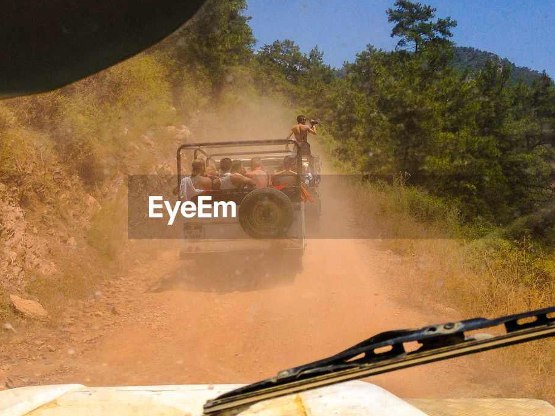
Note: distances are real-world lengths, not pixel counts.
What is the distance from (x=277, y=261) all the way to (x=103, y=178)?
3.98 meters

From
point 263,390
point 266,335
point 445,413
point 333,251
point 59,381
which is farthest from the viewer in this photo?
point 333,251

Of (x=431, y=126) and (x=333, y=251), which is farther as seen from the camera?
(x=431, y=126)

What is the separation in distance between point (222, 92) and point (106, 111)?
1156cm

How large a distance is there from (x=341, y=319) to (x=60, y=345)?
322cm

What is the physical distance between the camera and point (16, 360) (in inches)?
199

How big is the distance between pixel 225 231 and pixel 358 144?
40.6 feet

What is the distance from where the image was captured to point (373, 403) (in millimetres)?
1882

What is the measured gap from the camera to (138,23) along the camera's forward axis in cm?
197

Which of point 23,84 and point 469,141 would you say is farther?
point 469,141

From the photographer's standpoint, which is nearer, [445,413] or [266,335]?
[445,413]

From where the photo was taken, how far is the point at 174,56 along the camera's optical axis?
18.9 metres

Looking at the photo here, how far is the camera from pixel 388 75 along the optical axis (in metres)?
18.4

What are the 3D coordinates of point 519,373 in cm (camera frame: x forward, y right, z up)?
(468, 210, -145)

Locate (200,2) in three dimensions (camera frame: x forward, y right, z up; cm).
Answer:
(194, -29, 77)

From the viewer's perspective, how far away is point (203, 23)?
17915 mm

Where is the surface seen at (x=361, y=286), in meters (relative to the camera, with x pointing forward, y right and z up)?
(7.70, 1.22, -1.14)

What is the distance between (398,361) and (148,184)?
10.8 metres

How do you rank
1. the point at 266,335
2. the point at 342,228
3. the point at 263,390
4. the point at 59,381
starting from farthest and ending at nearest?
the point at 342,228
the point at 266,335
the point at 59,381
the point at 263,390

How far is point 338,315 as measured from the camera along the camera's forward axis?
6.47 m

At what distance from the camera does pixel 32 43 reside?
1939 millimetres

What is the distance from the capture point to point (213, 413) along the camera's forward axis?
5.53 ft

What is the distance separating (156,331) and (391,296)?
3.20 metres
